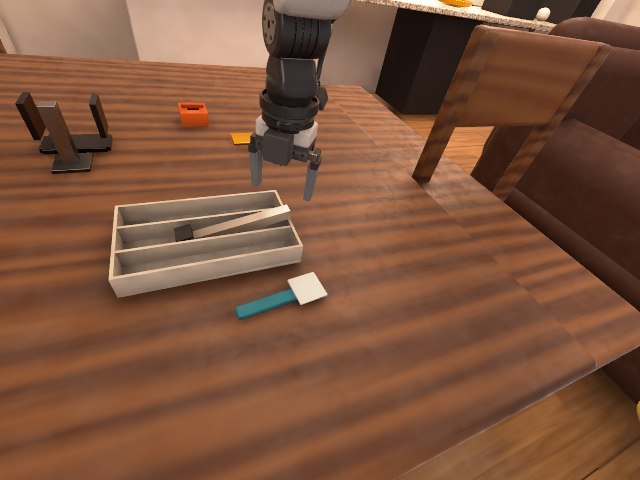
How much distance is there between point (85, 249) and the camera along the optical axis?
419 millimetres

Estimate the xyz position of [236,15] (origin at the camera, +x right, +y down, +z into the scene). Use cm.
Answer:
(-54.9, -147.6, 200.1)

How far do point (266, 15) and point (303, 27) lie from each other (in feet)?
0.137

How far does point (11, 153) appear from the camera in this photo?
542 millimetres

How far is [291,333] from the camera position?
1.238ft

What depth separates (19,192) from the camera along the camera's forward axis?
477mm

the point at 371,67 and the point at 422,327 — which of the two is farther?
the point at 371,67

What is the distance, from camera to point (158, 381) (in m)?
0.315

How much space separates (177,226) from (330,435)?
0.338 m

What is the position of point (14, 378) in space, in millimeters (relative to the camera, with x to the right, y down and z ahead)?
(-298, 135, 297)

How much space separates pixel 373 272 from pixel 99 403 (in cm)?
36.2

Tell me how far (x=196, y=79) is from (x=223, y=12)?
144.0 cm

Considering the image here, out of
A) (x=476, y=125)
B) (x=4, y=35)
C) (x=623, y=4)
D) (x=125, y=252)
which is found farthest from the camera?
(x=623, y=4)

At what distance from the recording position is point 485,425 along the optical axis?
340 millimetres

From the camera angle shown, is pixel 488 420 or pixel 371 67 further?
pixel 371 67

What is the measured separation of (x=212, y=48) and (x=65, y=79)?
156.4cm

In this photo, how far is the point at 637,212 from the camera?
0.907 meters

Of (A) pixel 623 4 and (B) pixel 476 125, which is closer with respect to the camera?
(B) pixel 476 125

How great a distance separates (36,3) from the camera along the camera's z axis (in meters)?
2.079

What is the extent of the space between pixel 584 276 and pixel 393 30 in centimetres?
318.5

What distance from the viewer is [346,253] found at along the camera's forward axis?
0.493 meters

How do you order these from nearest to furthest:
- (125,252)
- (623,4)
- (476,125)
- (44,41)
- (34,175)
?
(125,252) → (34,175) → (476,125) → (44,41) → (623,4)

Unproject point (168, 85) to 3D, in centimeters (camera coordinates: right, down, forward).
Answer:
(-43.2, -44.0, 86.8)
